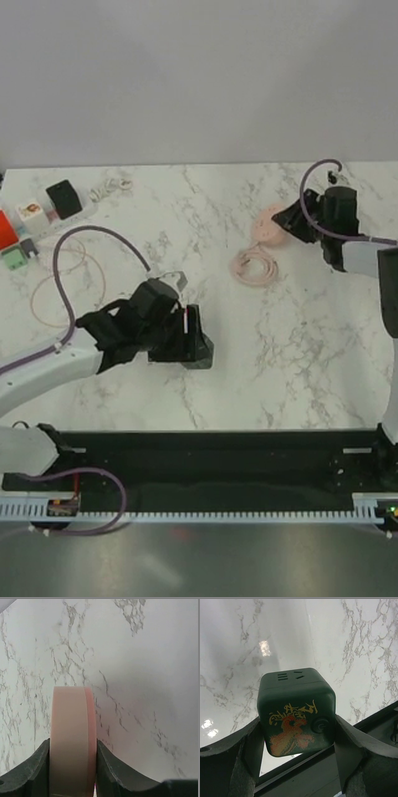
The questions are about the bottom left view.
(1) Tell me the distance between the camera and the round pink disc at (69,757).
Solution: Looks like 11.9 centimetres.
(2) How much lateral travel brings the tool tip in line with the round pink disc at (69,757)?
Solution: Roughly 0.2 centimetres left for the round pink disc at (69,757).
